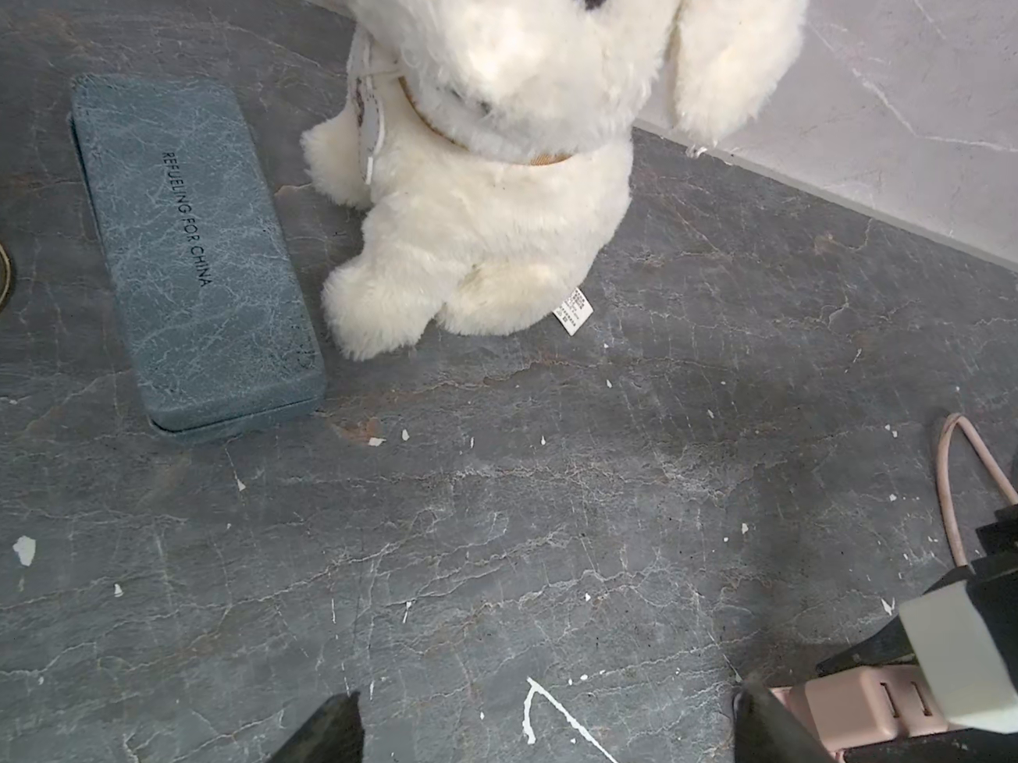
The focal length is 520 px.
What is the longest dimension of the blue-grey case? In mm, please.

161 millimeters.

